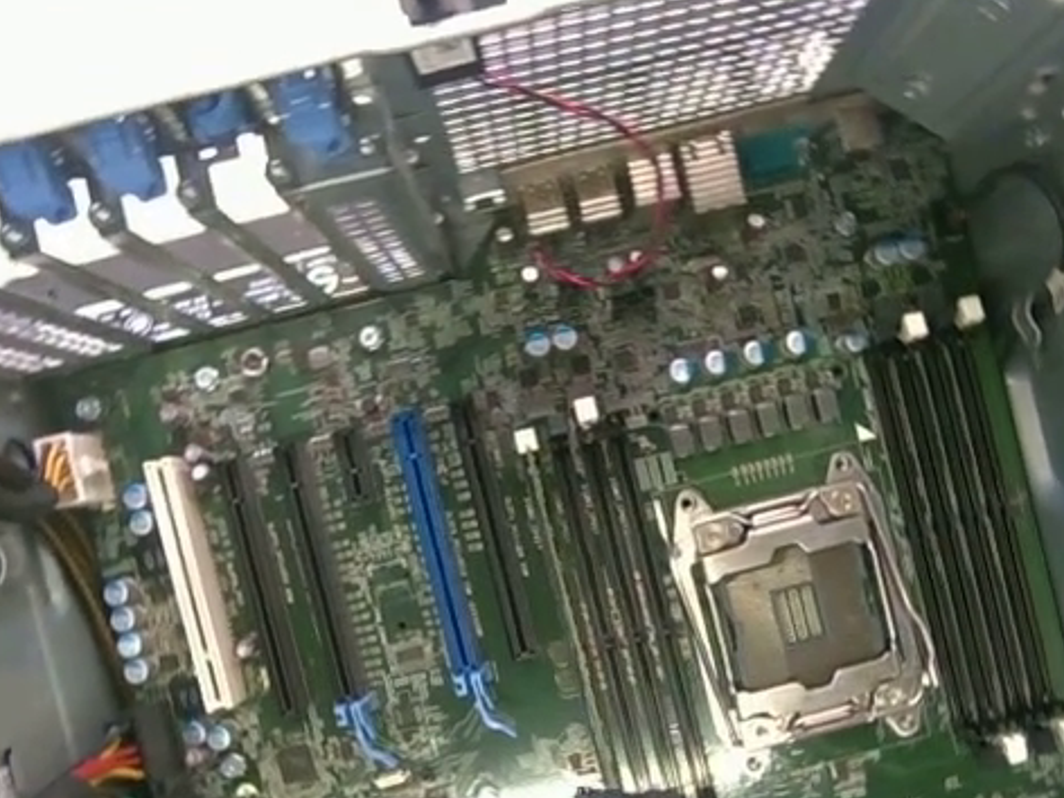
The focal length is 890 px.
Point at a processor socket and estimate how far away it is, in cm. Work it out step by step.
Location: (810, 636)
Opposite edges: (776, 499), (829, 730)
Size in the image = √((829 − 776)² + (730 − 499)²) = 237 px
True size ≈ 8.4 cm
Depth = focal length × true size ÷ size in the image = 890 × 8.4 ÷ 237 = 31.5 cm
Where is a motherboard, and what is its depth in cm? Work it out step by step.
Location: (470, 553)
Opposite edges: (178, 720), (1031, 507)
Size in the image = √((1031 − 178)² + (720 − 507)²) = 879 px
True size ≈ 31.3 cm
Depth = focal length × true size ÷ size in the image = 890 × 31.3 ÷ 879 = 31.7 cm
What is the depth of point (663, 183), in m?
0.286
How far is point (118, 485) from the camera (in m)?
0.310
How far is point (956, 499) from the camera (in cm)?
31.7
